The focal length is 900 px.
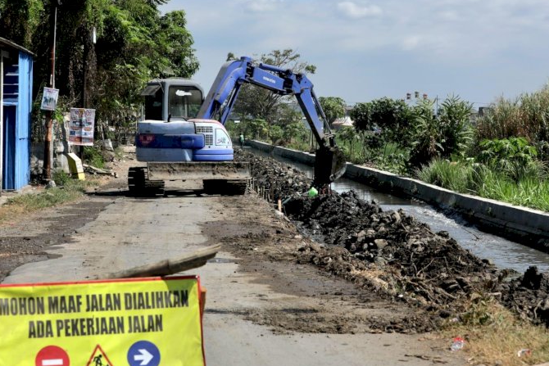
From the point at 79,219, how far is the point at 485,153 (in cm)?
1537

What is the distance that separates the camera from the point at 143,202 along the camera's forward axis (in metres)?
22.8

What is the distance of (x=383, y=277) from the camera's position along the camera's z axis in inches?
488

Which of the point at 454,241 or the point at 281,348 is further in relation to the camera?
the point at 454,241

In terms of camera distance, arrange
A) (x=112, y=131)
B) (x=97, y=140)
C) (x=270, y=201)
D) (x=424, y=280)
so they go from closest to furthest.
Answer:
(x=424, y=280)
(x=270, y=201)
(x=97, y=140)
(x=112, y=131)

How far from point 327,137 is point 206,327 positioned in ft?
63.0

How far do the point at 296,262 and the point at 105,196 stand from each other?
1229cm

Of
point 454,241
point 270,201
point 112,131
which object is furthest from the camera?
point 112,131

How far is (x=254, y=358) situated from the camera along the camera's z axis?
7653 mm

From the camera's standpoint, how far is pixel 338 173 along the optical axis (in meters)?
26.9

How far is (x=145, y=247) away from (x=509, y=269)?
6172 millimetres

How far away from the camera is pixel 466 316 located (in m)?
8.80

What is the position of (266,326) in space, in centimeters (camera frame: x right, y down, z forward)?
(-8, 142, 890)

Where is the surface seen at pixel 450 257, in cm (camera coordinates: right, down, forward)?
(282, 120, 1448)

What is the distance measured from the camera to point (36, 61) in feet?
105

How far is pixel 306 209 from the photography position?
965 inches

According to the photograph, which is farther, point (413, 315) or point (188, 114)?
point (188, 114)

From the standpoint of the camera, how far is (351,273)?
1221cm

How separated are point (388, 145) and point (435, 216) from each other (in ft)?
80.3

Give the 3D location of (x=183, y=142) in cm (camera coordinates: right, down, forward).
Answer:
(-244, -107, 2400)

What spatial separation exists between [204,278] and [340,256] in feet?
10.1

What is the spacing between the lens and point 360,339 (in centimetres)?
844

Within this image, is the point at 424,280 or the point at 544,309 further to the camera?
the point at 424,280
